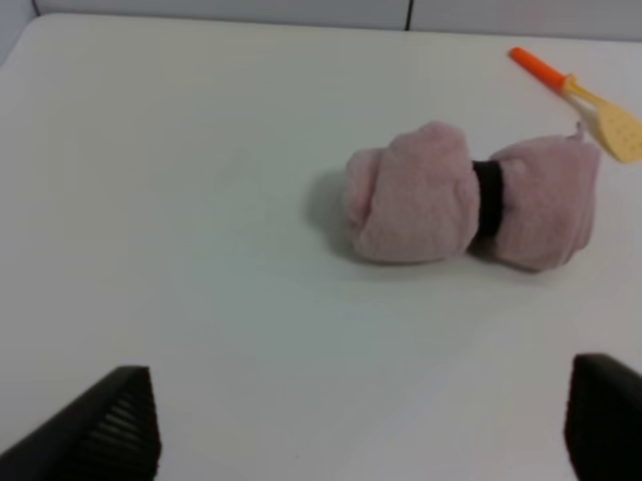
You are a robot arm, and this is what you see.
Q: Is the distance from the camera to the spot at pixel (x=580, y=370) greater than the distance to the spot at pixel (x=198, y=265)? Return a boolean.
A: False
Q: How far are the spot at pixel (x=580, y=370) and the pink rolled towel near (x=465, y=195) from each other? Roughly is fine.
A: About 34 cm.
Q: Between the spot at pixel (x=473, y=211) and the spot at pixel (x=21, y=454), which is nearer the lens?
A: The spot at pixel (x=21, y=454).
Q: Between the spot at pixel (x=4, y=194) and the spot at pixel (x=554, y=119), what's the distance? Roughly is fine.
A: About 52 cm.
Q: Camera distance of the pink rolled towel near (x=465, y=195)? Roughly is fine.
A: About 45 cm.
